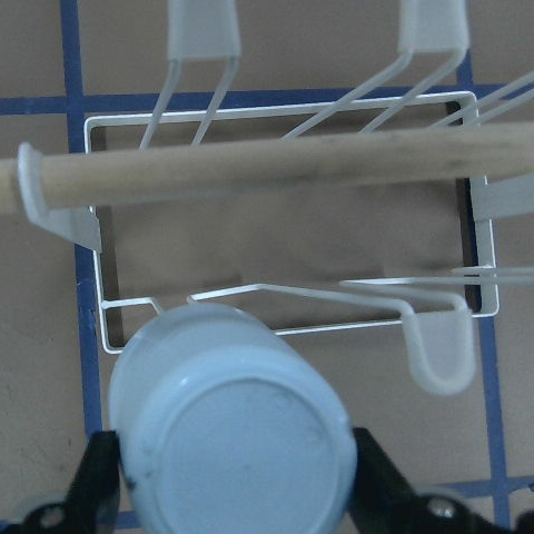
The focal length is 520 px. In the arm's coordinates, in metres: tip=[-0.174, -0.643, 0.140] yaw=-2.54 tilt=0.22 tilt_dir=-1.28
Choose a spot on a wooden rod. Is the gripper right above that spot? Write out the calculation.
Wooden rod: at (119, 177)
Spot straight below the gripper: (228, 453)
Error right in the picture ≈ -0.031 m
Error up in the picture ≈ 0.076 m
Picture right, in the arm's axes = (cos(yaw), sin(yaw)) = (cos(-2.54), sin(-2.54)) = (-0.824, -0.566)
Picture up, in the arm's axes = (-sin(yaw), cos(yaw)) = (0.566, -0.824)
Move = error right × picture right + error up × picture up = -0.031 × (-0.824, -0.566) + 0.076 × (0.566, -0.824) = (0.069, -0.045) m
Goal = tip + move = (-0.174, -0.643) + (0.069, -0.045) = (-0.105, -0.688) m
Length of the move = √(0.069² + (-0.045)²) = 0.082 m
Lined up (within 0.02 m)? 0.082 ≥ 0.02, so no
